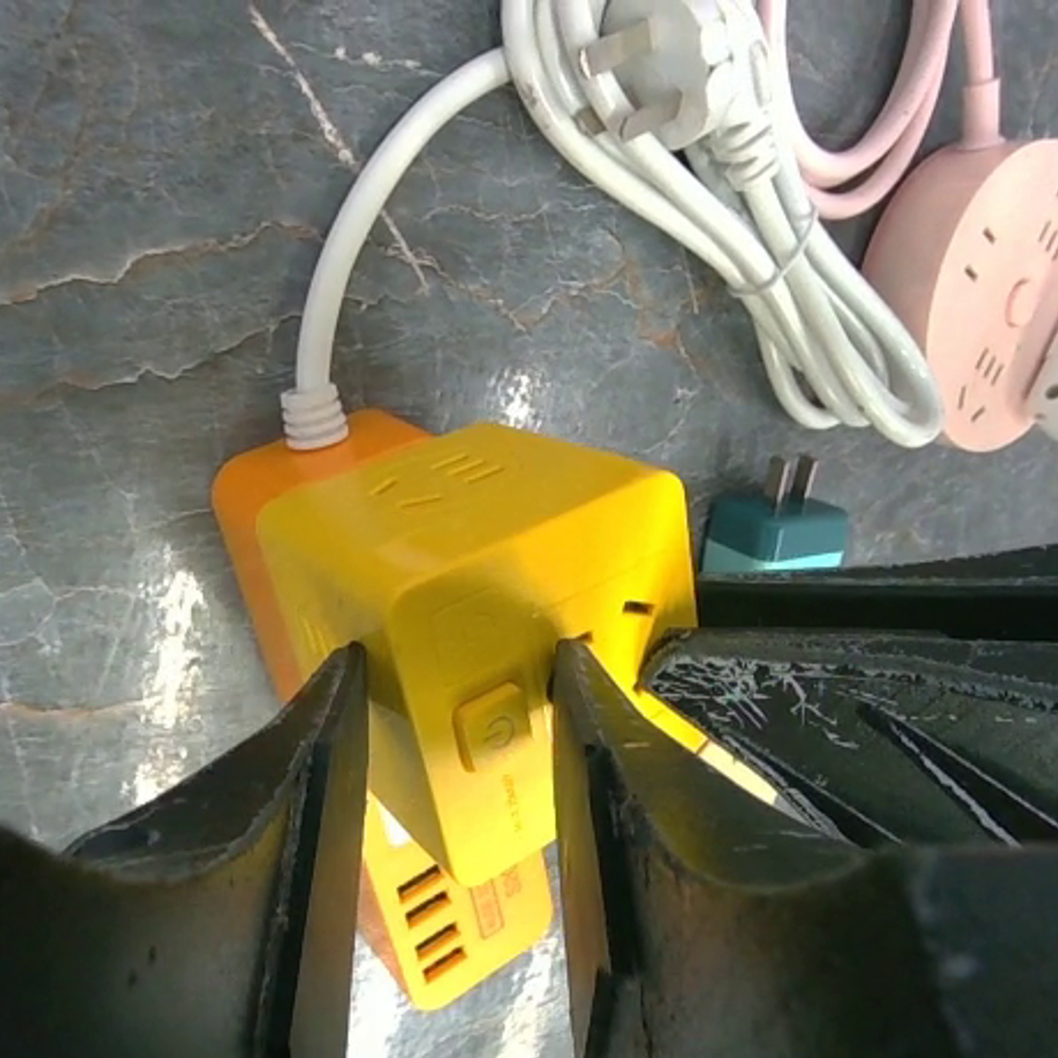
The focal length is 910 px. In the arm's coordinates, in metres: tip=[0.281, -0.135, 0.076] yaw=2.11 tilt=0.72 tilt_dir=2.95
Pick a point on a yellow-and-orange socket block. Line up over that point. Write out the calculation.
Yellow-and-orange socket block: pixel (459, 519)
Where the gripper would land: (462, 669)
Gap right in the image ≈ 0.004 m
Gap up in the image ≈ 0.023 m
Image right, in the arm's axes = (cos(yaw), sin(yaw)) = (cos(2.11), sin(2.11)) = (-0.513, 0.858)
Image up, in the arm's axes = (-sin(yaw), cos(yaw)) = (-0.858, -0.513)
Move = gap right × image right + gap up × image up = 0.004 × (-0.513, 0.858) + 0.023 × (-0.858, -0.513) = (-0.022, -0.008) m
Target = tip + move = (0.281, -0.135) + (-0.022, -0.008) = (0.259, -0.143) m
Length of the move = √((-0.022)² + (-0.008)²) = 0.023 m
Lined up before the move (within 0.02 m)? 0.023 ≥ 0.02, so no
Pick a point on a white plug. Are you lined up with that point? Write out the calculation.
White plug: pixel (655, 58)
Where the gripper would land: (462, 669)
Gap right in the image ≈ 0.080 m
Gap up in the image ≈ 0.101 m
Image right, in the arm's axes = (cos(yaw), sin(yaw)) = (cos(2.11), sin(2.11)) = (-0.513, 0.858)
Image up, in the arm's axes = (-sin(yaw), cos(yaw)) = (-0.858, -0.513)
Move = gap right × image right + gap up × image up = 0.080 × (-0.513, 0.858) + 0.101 × (-0.858, -0.513) = (-0.128, 0.017) m
Target = tip + move = (0.281, -0.135) + (-0.128, 0.017) = (0.153, -0.118) m
Length of the move = √((-0.128)² + 0.017²) = 0.129 m
Lined up (within 0.02 m)? 0.129 ≥ 0.02, so no
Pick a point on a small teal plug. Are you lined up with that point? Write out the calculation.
Small teal plug: pixel (775, 512)
Where the gripper would land: (462, 669)
Gap right in the image ≈ 0.149 m
Gap up in the image ≈ -0.017 m (as if seen from straight overhead; perspective puts the point's pixel above the landing spot)
Image right, in the arm's axes = (cos(yaw), sin(yaw)) = (cos(2.11), sin(2.11)) = (-0.513, 0.858)
Image up, in the arm's axes = (-sin(yaw), cos(yaw)) = (-0.858, -0.513)
Move = gap right × image right + gap up × image up = 0.149 × (-0.513, 0.858) + (-0.017) × (-0.858, -0.513) = (-0.062, 0.137) m
Target = tip + move = (0.281, -0.135) + (-0.062, 0.137) = (0.219, 0.002) m
Length of the move = √((-0.062)² + 0.137²) = 0.150 m
Lined up (within 0.02 m)? 0.150 ≥ 0.02, so no
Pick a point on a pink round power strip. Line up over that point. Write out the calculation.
Pink round power strip: pixel (1001, 277)
Where the gripper would land: (462, 669)
Gap right in the image ≈ 0.232 m
Gap up in the image ≈ 0.050 m
Image right, in the arm's axes = (cos(yaw), sin(yaw)) = (cos(2.11), sin(2.11)) = (-0.513, 0.858)
Image up, in the arm's axes = (-sin(yaw), cos(yaw)) = (-0.858, -0.513)
Move = gap right × image right + gap up × image up = 0.232 × (-0.513, 0.858) + 0.050 × (-0.858, -0.513) = (-0.162, 0.173) m
Target = tip + move = (0.281, -0.135) + (-0.162, 0.173) = (0.119, 0.038) m
Length of the move = √((-0.162)² + 0.173²) = 0.237 m
Lined up before the move (within 0.02 m)? 0.237 ≥ 0.02, so no
